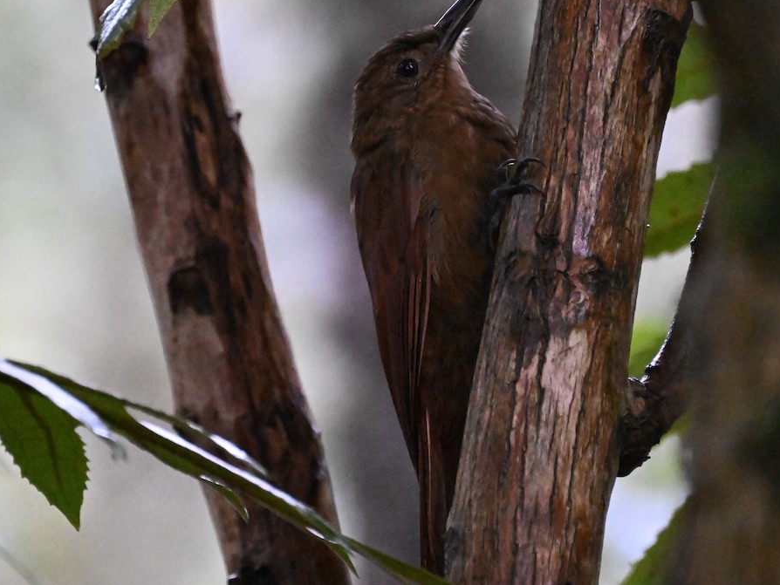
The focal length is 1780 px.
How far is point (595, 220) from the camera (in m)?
0.48
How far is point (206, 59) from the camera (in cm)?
60.4
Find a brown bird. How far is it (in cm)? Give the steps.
Location: (431, 236)
Opposite edges: (427, 27), (435, 571)
Size in the image = √((435 − 427)² + (571 − 27)²) = 544 px
Actual size ≈ 20.0 cm
Distance = focal length × actual size / size in the image = 1780 × 20.0 / 544 = 65.4 cm
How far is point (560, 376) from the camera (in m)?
0.47
